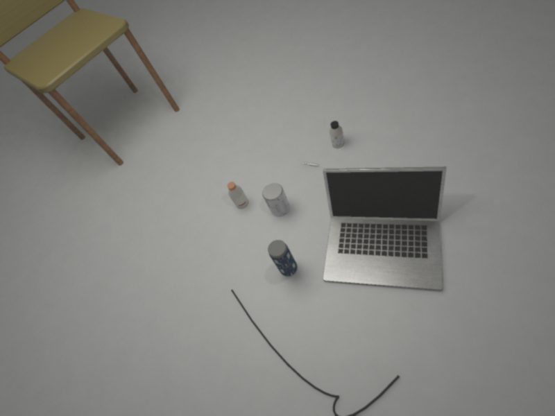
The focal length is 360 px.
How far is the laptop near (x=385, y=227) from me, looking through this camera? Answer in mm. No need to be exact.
1151mm

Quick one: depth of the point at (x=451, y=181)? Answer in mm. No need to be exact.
1192mm

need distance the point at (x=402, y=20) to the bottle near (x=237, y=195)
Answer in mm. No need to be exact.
1201mm

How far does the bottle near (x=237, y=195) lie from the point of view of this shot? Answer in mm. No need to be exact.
1294mm

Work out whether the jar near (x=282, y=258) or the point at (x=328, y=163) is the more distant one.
the point at (x=328, y=163)

